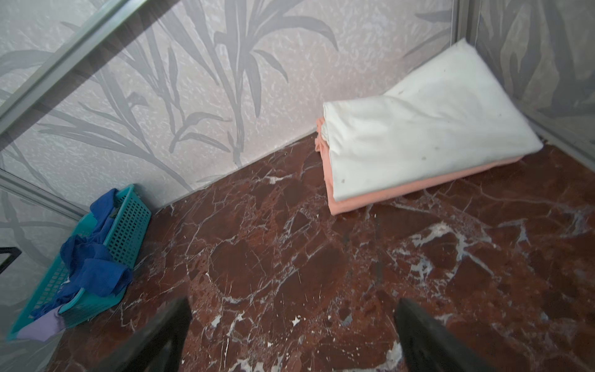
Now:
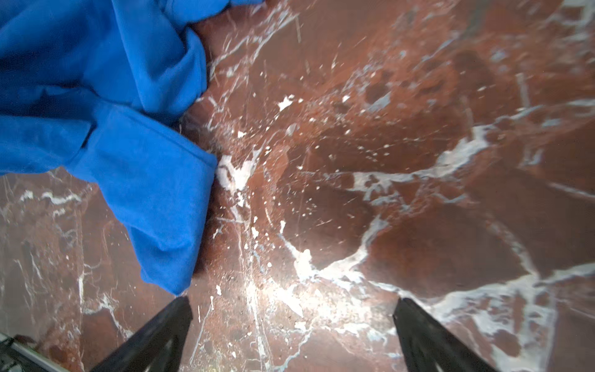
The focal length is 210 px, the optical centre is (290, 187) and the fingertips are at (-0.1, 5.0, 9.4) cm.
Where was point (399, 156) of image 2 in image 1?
[366, 355]
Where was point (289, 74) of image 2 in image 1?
[296, 302]
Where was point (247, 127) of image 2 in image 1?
[273, 339]
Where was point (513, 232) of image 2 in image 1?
out of view
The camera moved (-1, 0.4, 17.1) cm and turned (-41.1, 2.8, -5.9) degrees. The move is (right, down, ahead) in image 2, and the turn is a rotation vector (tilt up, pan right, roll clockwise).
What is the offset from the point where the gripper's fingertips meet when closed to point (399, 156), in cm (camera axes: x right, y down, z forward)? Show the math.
In image 1: (366, 355)
Lens distortion: small
With the camera's turn undone = (366, 355) rotated by (41.1, -2.8, 5.9) degrees = (332, 182)
Disparity in x = 332 - 399 = -67 px
Pixels from centre = 332 - 290 = 42 px
Depth = (focal length × move right - pixels from centre × move ahead) / disparity = (210 × (-1) - 42 × 17.1) / (-67) = (-210 - 718.2) / (-67) = -928.2 / (-67) = 13.9 cm
Right of the camera ≈ 7.3 cm
Down from the camera ≈ -1.9 cm
Offset = (right, down, depth) - fingertips = (7.3, -1.9, 13.9) - (-0.1, 5.0, 9.4) = (7.4, -6.9, 4.5) cm
Between the fingers? no
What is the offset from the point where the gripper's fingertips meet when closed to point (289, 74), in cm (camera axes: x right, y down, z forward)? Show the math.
In image 1: (296, 302)
Lens distortion: small, but non-square pixels can throw off triangulation
Depth by eye ≈ 18.2 cm
Right of the camera ≈ 0.0 cm
Down from the camera ≈ -9.2 cm
Offset = (right, down, depth) - fingertips = (0.0, -9.2, 18.2) - (-0.1, 5.0, 9.4) = (0.1, -14.2, 8.8) cm
Between the fingers? no
